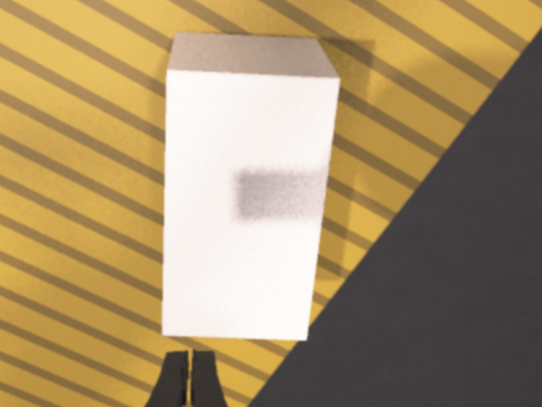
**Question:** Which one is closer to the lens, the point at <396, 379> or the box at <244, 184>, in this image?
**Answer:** the box at <244, 184>

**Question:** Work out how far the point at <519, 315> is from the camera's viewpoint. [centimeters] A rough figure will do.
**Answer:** about 161 centimeters

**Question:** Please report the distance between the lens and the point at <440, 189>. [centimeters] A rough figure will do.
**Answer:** about 145 centimeters

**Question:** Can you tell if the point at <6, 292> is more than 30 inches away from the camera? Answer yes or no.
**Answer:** no

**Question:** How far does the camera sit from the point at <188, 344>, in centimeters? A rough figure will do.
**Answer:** about 46 centimeters

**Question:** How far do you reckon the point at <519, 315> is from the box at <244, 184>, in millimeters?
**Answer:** about 1437 millimeters

